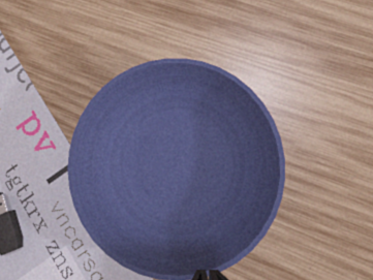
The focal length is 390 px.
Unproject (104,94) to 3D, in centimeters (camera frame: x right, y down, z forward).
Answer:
(-5.1, -2.8, 23.9)

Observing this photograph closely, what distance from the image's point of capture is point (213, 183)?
0.838 ft

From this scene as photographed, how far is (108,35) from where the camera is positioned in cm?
27.1

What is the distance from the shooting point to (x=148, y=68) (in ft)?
0.78

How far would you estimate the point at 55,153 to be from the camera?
268 millimetres

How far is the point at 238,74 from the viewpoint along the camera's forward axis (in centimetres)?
26.3

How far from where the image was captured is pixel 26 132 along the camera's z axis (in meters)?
0.27

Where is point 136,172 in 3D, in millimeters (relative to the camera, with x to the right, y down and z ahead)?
(-33, 21, 259)

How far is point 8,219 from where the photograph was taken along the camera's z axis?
0.26 meters

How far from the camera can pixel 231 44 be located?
26.4cm

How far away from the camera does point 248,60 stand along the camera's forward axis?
0.26 m
